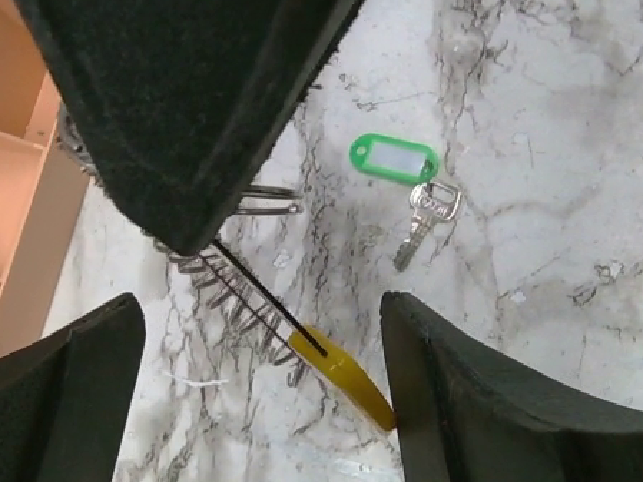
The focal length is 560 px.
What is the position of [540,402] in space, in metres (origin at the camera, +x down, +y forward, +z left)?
(0.022, 0.078, -0.030)

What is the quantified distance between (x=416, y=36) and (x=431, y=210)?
0.340ft

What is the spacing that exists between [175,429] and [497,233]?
0.20 m

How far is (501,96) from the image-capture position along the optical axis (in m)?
0.30

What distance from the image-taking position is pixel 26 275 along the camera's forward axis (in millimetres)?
314

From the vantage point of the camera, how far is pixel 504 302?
281 millimetres

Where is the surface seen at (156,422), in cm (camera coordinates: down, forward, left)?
(10.1, 30.7, 9.2)

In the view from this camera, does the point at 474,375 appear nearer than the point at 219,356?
Yes

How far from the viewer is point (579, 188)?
0.28 metres

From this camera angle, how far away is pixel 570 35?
0.991 ft

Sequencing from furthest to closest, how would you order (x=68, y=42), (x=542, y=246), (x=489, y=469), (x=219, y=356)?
(x=219, y=356) > (x=542, y=246) > (x=489, y=469) > (x=68, y=42)

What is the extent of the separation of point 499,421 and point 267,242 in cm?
25.0

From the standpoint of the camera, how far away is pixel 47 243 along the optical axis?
0.33 meters

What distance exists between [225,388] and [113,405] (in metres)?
0.19

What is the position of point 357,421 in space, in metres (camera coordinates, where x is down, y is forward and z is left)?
(0.091, 0.284, -0.018)

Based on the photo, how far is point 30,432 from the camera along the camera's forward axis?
81 mm

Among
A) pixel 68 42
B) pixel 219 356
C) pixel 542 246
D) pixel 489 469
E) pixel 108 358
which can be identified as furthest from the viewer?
pixel 219 356

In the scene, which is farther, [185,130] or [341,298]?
[341,298]

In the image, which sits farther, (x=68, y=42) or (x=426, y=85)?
(x=426, y=85)

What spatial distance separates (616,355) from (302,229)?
0.539 ft

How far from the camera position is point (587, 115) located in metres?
0.29

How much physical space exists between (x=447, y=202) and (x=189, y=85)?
25.6 cm

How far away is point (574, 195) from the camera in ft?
0.93
